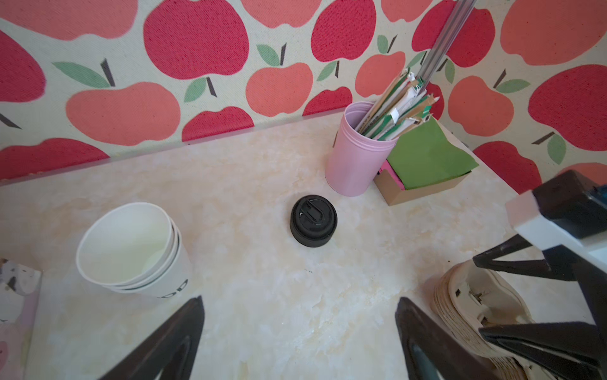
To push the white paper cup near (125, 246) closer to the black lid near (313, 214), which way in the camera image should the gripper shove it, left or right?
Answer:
right
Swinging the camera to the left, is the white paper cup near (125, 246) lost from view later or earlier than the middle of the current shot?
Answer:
later
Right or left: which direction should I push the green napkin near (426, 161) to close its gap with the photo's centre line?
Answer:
left
